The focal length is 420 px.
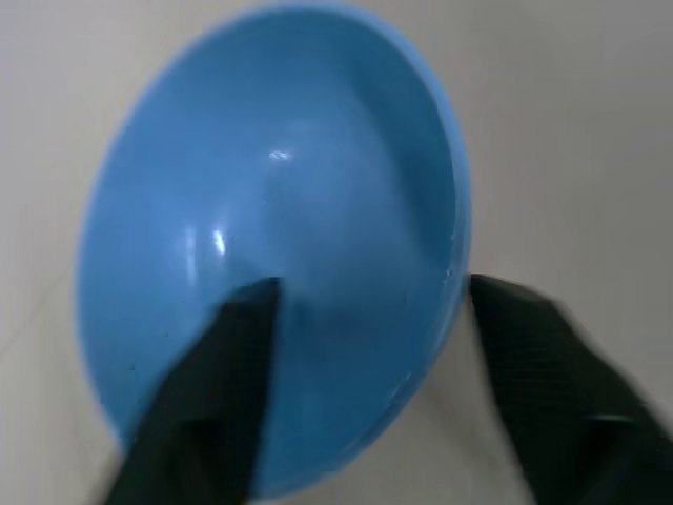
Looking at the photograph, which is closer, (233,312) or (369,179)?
(233,312)

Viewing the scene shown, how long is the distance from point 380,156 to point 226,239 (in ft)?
0.234

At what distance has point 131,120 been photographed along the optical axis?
0.525 ft

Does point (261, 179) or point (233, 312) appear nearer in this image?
point (233, 312)

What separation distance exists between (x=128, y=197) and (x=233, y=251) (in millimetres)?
46

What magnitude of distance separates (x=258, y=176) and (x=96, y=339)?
0.087 meters

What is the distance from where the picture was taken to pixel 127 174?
160mm

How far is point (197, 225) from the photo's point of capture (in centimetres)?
16.7

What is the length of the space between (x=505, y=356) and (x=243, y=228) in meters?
0.114

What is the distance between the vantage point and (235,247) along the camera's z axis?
0.166 meters

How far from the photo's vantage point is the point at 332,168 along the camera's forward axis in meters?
0.147

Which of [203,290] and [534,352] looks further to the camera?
[203,290]

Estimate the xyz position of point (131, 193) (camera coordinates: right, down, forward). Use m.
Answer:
(-0.081, -0.023, 0.160)

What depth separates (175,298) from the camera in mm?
165

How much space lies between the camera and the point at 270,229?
0.161 metres

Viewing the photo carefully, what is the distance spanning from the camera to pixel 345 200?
0.143 m

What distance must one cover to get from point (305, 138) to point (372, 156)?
30 millimetres

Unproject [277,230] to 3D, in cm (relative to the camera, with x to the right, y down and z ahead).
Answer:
(-2.4, -0.8, 15.9)

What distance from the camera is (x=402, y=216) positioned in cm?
13.1

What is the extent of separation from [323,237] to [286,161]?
0.035 meters

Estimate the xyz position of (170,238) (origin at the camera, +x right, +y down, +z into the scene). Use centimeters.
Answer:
(-6.8, -0.5, 16.6)
